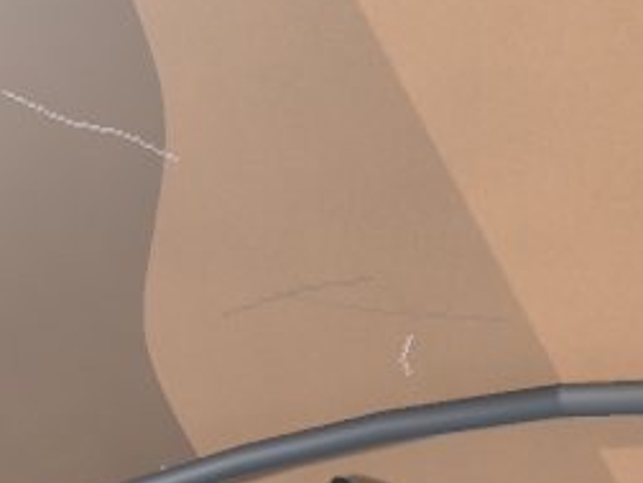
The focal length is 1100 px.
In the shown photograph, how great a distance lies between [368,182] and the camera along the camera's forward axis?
13.7cm

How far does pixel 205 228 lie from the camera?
0.485 ft

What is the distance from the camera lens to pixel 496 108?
12.7cm

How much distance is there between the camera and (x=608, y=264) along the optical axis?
0.130 m

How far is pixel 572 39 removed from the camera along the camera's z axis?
4.74 inches
